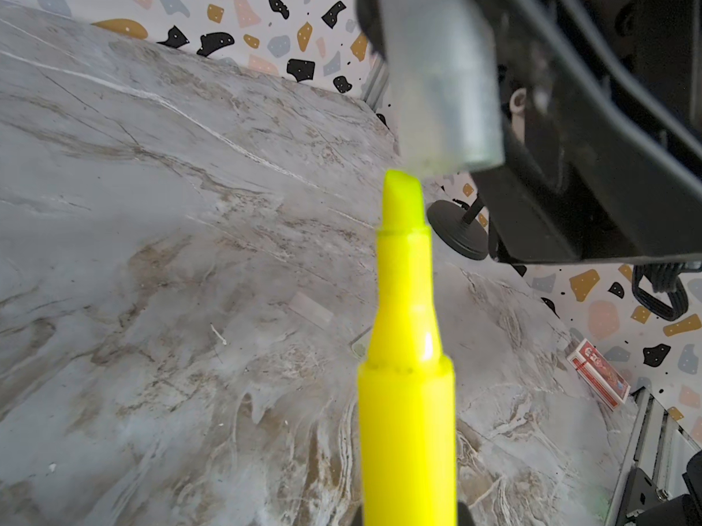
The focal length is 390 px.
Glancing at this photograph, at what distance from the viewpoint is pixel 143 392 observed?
0.245m

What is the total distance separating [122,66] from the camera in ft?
1.575

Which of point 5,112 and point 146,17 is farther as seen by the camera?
point 146,17

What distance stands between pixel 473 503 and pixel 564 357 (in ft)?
0.984

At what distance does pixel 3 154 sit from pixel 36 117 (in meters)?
0.054

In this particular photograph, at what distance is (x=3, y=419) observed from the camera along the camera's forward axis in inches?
8.35

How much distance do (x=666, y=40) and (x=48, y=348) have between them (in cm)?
29.7

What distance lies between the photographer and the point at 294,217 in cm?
43.3

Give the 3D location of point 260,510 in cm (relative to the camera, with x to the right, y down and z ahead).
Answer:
(-5.0, 13.3, 22.3)

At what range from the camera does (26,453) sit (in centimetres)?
20.5

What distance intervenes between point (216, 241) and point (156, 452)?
173mm

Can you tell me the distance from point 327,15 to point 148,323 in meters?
0.591

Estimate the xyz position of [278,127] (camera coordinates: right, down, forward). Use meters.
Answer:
(-0.087, -0.162, 0.553)

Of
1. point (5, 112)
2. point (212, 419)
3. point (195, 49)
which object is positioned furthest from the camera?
point (195, 49)

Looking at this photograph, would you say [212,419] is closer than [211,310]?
Yes

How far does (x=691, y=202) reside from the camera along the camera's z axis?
6.4cm

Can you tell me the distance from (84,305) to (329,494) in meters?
0.187

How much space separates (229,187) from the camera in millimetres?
417

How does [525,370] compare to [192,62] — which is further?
[192,62]

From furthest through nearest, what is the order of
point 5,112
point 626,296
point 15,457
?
point 626,296 > point 5,112 > point 15,457

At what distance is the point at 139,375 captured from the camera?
9.92 inches

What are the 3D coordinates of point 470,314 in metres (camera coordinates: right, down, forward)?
(0.148, 0.061, 0.457)

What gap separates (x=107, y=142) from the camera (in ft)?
1.261
